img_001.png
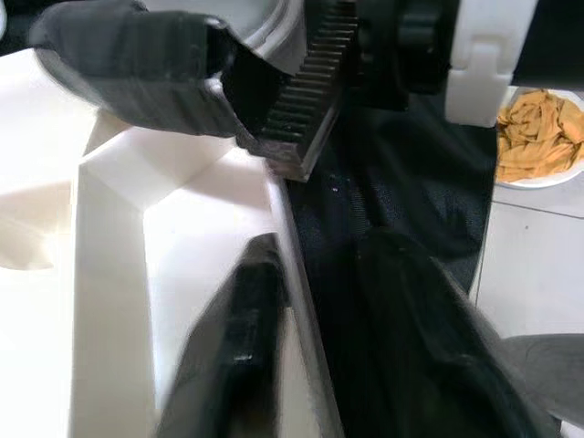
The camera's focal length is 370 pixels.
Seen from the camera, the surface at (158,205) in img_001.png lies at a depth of 176 millimeters.
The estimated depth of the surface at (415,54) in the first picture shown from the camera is 84 millimeters.
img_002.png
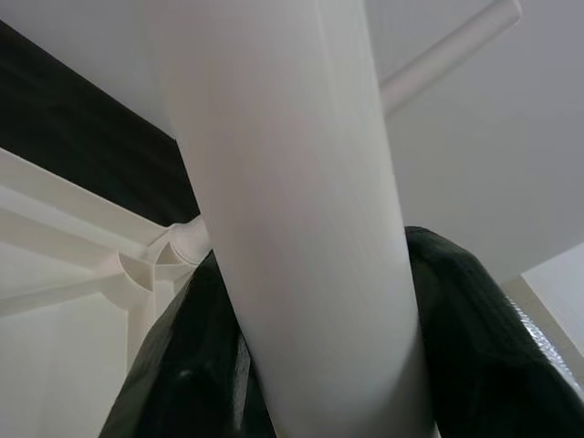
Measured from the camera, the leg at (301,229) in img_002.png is 58 millimeters away.
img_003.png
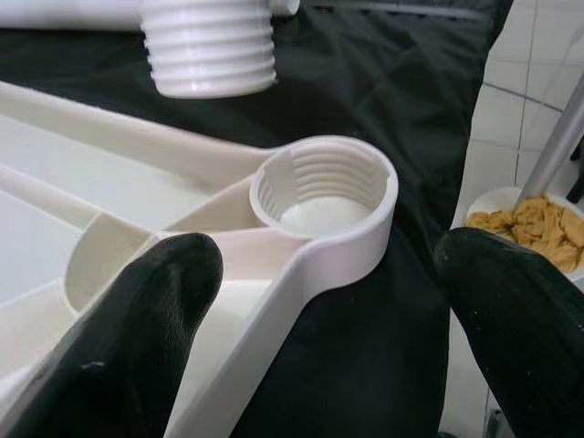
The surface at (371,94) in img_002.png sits 62 millimeters from the camera.
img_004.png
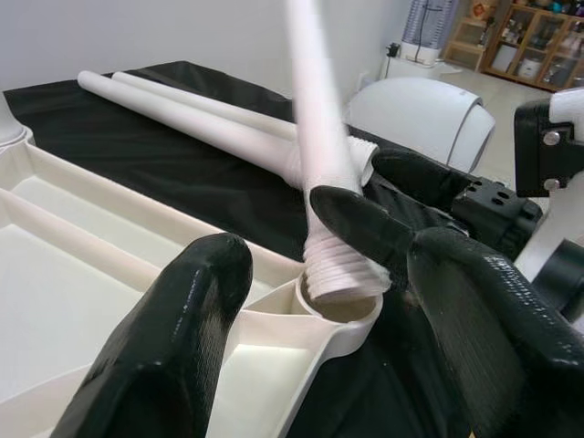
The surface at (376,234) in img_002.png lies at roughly 61 millimeters from the camera.
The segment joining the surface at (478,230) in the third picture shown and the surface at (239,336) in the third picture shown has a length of 72 millimeters.
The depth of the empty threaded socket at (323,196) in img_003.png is 188 millimeters.
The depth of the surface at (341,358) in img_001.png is 94 millimeters.
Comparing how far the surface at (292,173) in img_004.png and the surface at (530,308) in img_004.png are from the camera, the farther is the surface at (292,173) in img_004.png.
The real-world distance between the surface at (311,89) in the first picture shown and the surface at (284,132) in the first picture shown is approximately 13 millimeters.
